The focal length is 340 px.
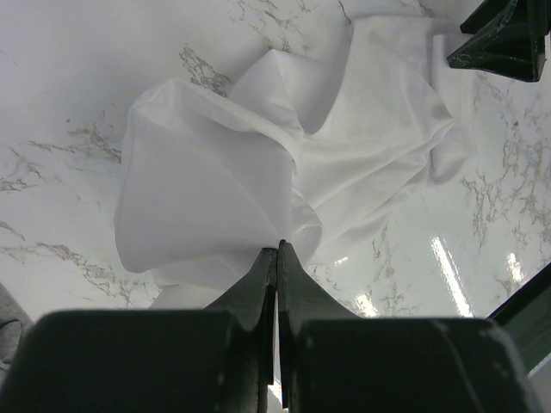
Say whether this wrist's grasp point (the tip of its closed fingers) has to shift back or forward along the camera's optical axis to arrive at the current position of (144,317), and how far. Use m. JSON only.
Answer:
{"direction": "back", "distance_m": 0.115}

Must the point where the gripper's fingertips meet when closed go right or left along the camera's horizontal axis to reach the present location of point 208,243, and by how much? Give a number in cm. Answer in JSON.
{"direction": "left", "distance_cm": 3.7}

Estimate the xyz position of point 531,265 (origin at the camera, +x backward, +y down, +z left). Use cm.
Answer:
(-48.6, 8.4, -36.6)

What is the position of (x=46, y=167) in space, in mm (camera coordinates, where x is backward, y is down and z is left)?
(-268, -32, 187)

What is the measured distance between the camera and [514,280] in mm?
481

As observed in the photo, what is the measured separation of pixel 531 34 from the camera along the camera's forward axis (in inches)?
10.08

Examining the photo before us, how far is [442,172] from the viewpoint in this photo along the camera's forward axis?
365mm

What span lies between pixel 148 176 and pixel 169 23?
158 millimetres

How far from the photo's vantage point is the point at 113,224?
0.29 metres

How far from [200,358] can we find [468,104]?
0.41 metres

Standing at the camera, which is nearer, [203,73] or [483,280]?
[203,73]

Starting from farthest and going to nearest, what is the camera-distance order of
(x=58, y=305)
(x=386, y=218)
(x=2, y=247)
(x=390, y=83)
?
1. (x=386, y=218)
2. (x=390, y=83)
3. (x=58, y=305)
4. (x=2, y=247)

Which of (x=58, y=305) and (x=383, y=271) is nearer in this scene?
(x=58, y=305)

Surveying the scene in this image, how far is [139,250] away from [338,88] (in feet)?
0.72

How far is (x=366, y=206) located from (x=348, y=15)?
0.19 meters

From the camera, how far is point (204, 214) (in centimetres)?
18.3

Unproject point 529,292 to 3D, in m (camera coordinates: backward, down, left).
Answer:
(-0.498, 0.126, -0.372)

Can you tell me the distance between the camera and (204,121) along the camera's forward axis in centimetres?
20.2

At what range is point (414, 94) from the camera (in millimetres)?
330

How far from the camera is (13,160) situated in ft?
0.85

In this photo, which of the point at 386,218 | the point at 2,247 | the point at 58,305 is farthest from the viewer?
the point at 386,218

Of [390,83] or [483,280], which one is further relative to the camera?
[483,280]

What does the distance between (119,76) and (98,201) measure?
0.346 ft

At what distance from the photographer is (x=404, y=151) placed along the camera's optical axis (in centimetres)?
33.6

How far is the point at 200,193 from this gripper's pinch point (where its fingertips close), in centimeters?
6.3

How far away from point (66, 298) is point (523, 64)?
1.451ft

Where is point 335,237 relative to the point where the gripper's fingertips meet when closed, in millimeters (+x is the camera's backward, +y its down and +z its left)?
(-194, 11, -57)
